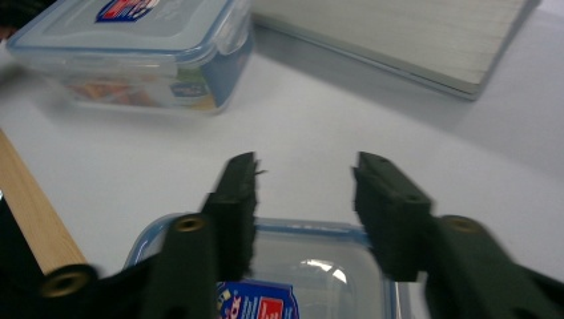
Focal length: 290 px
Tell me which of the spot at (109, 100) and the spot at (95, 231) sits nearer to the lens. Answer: Closer: the spot at (95, 231)
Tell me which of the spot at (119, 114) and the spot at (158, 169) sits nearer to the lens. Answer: Closer: the spot at (158, 169)
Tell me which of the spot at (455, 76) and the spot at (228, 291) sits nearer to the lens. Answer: Closer: the spot at (228, 291)
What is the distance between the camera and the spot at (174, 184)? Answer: Around 22.3 cm.
